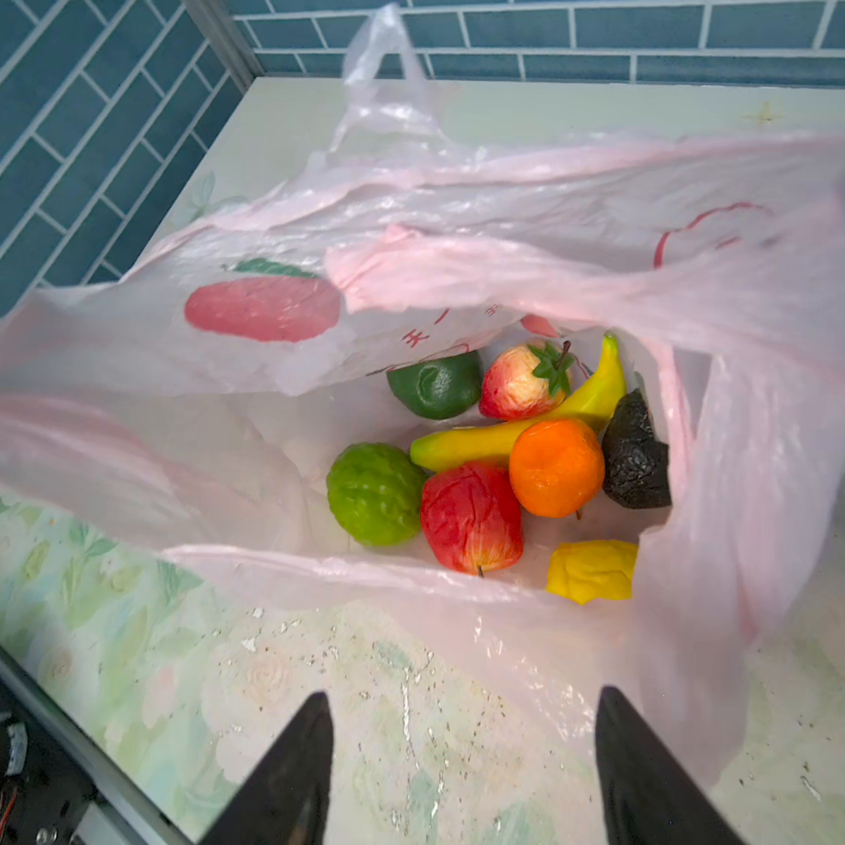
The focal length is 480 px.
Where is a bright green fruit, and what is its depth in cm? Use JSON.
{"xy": [377, 482], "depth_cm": 31.0}
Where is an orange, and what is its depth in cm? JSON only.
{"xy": [555, 455], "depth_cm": 27.4}
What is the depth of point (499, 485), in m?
0.291
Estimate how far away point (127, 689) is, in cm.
39.8
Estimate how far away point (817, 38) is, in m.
0.405
